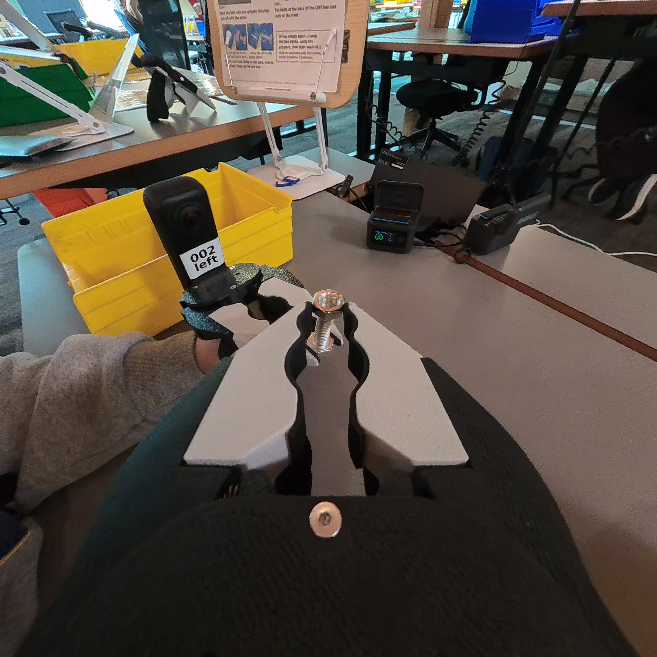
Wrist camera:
Relative to point (150,440), point (330,64) is further back by 41.5 cm.
Of point (32,503) and the printed sheet @ (284,46), the more remote from the camera is the printed sheet @ (284,46).
Taking depth into account, the printed sheet @ (284,46) and point (18,456) are 71.0 cm apart.
From point (330,64) to point (2,176) it is 60.4 cm.
The actual distance between point (279,37) and point (150,440) is close to 70.8 cm.
The camera sees point (18,456) at a depth of 24.7 cm.
The distance between the lens and point (279,37) is 50.2 cm.
The distance from the camera to point (2,176) is 47.9 cm.
